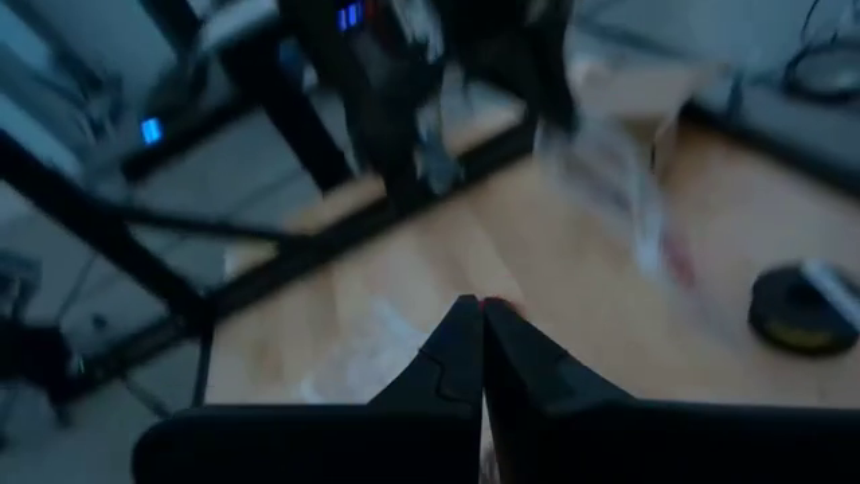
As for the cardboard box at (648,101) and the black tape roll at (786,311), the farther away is the cardboard box.
